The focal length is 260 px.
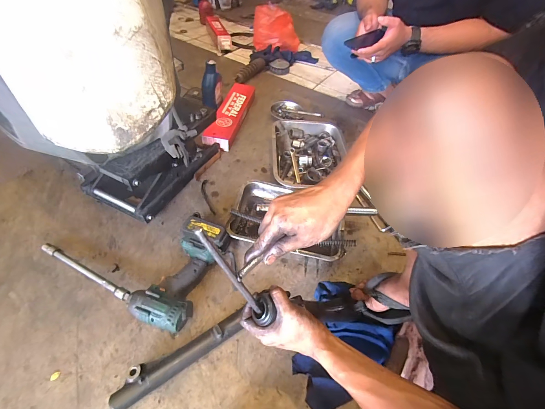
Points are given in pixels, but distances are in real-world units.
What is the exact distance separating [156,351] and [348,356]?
1.323ft

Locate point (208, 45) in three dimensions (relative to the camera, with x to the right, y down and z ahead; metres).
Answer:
(-0.464, -1.156, 1.880)

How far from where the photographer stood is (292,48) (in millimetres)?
1737

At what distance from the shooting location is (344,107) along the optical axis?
4.160ft

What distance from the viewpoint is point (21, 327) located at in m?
0.544

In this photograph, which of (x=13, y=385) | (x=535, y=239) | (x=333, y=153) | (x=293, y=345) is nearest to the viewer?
(x=535, y=239)

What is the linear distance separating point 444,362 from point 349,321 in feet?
0.715

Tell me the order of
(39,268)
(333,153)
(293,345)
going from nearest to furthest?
1. (293,345)
2. (39,268)
3. (333,153)

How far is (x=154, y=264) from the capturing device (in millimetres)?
656

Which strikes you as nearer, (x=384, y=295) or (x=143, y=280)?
(x=384, y=295)

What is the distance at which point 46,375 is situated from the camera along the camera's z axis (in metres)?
0.494

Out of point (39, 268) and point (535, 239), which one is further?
point (39, 268)

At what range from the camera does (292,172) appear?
878 mm

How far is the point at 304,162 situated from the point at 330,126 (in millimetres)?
221

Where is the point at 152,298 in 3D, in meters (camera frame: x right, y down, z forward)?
(-0.249, 0.196, 0.538)

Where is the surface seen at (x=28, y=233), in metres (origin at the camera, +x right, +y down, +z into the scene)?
(-0.658, 0.079, 0.696)

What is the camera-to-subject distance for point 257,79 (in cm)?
139.8

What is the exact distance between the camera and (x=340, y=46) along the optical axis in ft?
3.487

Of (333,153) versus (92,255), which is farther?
(333,153)

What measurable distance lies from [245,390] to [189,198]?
1.737ft

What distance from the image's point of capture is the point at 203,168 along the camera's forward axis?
2.890ft

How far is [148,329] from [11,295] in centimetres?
33.1

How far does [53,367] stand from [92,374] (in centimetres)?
7.9
